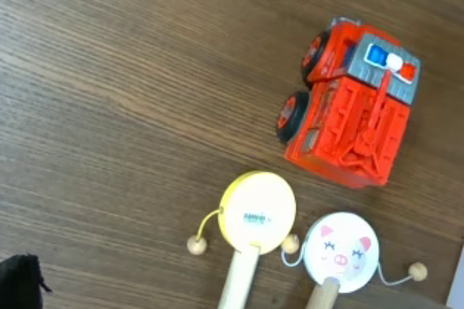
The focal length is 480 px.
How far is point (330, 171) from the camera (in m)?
0.261
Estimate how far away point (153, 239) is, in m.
0.281
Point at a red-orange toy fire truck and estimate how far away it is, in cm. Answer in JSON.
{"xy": [339, 127], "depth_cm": 24.6}
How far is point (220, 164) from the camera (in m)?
0.297
